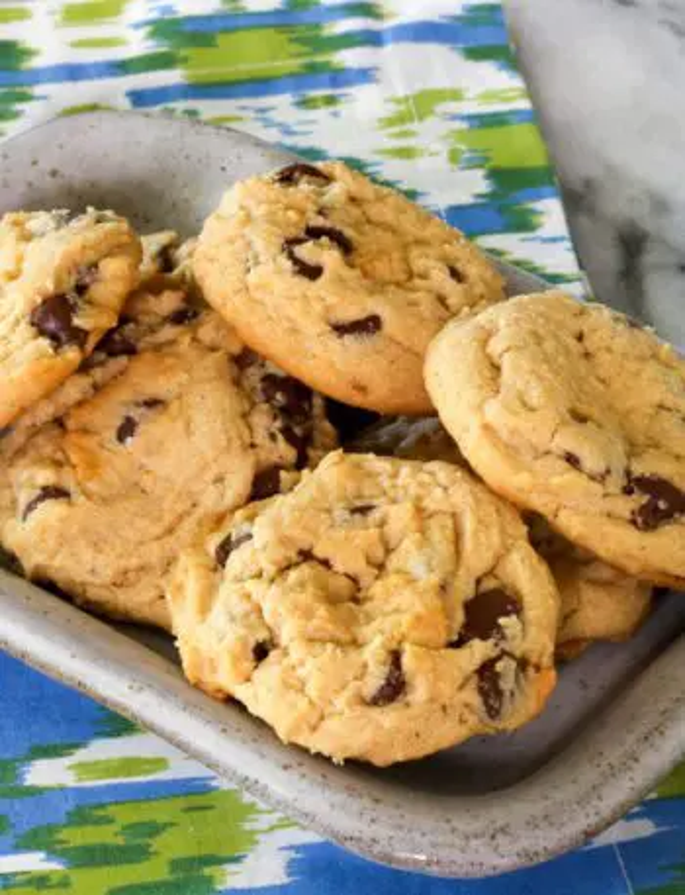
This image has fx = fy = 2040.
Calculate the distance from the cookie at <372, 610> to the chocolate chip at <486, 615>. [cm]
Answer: 2.1 centimetres
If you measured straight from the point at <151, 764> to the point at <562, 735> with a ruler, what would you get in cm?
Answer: 9.2 centimetres
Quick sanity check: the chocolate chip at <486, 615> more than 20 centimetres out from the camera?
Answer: Yes
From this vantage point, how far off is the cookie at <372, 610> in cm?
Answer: 37.7 centimetres
